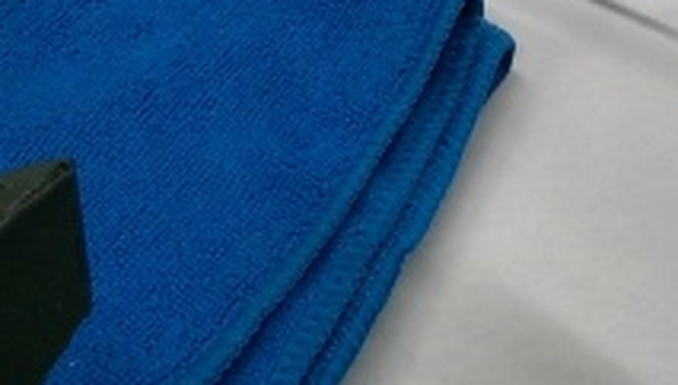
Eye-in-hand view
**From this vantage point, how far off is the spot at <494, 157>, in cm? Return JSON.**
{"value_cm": 16.7}

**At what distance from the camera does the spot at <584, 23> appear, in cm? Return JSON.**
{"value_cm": 18.6}

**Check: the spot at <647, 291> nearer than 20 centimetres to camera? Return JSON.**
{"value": true}

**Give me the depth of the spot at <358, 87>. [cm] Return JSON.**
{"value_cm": 16.5}

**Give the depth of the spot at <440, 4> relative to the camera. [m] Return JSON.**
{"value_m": 0.165}

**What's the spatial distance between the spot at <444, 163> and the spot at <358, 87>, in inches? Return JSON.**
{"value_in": 1.1}

